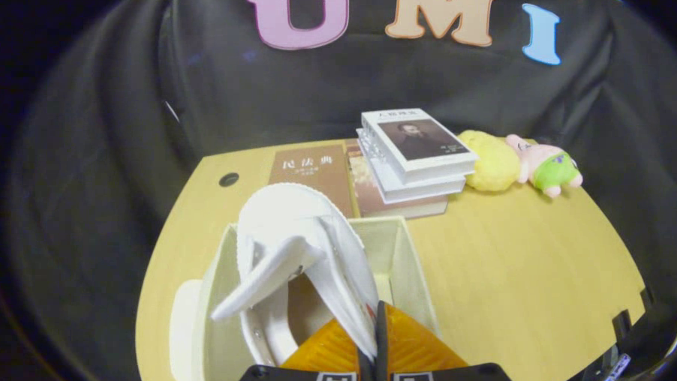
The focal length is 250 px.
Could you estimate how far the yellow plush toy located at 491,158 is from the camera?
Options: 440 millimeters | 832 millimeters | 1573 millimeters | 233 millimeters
440 millimeters
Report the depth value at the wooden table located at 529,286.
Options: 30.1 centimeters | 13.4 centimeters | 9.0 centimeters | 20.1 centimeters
30.1 centimeters
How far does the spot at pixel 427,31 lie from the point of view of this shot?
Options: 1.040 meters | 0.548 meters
0.548 meters
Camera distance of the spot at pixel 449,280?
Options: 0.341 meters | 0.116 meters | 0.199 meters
0.341 meters
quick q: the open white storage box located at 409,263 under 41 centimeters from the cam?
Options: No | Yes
Yes
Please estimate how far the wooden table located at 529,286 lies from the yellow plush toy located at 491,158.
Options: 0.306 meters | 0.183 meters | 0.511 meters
0.306 meters
